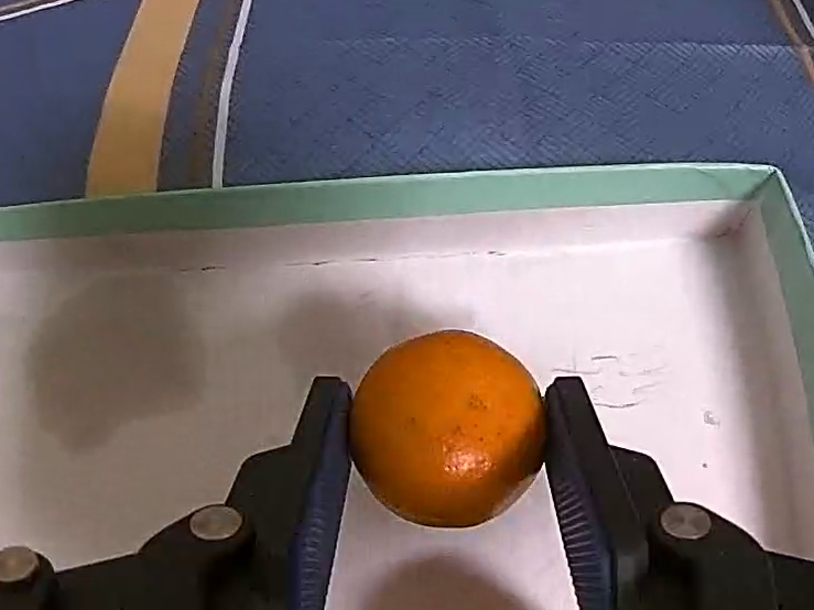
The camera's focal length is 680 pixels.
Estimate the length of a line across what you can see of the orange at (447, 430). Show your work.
True size ≈ 3.5 cm
Edges: (447, 329), (447, 529)
Apparent size = 529 - 329 = 200 px
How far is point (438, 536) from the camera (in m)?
0.139
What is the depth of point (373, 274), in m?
0.172
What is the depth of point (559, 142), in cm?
18.9
